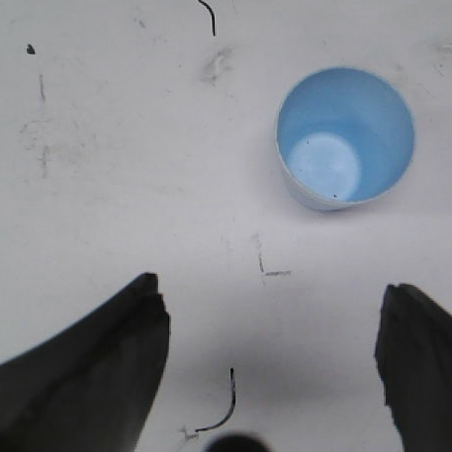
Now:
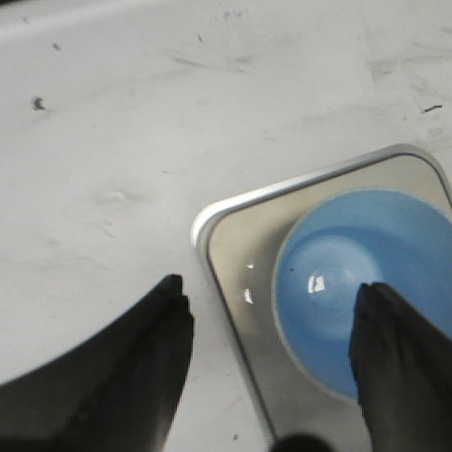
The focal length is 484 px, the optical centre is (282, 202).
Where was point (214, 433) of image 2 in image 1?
out of view
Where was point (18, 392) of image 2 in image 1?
on the gripper
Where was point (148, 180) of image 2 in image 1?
out of view
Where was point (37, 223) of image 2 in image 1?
[393, 52]
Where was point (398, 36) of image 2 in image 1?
out of view
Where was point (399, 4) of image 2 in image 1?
out of view
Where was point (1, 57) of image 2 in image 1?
out of view
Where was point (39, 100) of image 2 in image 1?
out of view
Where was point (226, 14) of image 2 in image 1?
out of view
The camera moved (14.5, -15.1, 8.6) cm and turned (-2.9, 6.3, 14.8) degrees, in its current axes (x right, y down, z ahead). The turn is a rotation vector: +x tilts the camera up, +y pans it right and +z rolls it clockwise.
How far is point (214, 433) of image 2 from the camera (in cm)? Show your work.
Match in image 1: out of view, so can't triangulate
Estimated depth ≈ 26.5 cm
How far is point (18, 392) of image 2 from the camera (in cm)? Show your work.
Match in image 1: it moves with the camera, so can't triangulate
Estimated depth ≈ 6.9 cm
